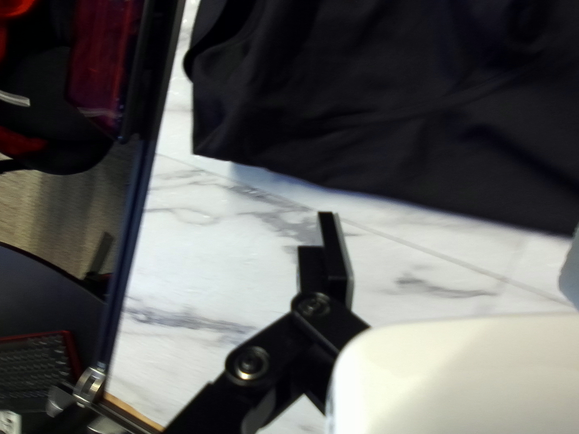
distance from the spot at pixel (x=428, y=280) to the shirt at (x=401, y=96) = 13.8 centimetres
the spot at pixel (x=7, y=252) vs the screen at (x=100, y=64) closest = The screen at (x=100, y=64)
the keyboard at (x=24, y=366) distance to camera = 75.8 centimetres
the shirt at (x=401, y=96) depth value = 29.9 centimetres
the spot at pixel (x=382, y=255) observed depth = 33.2 centimetres
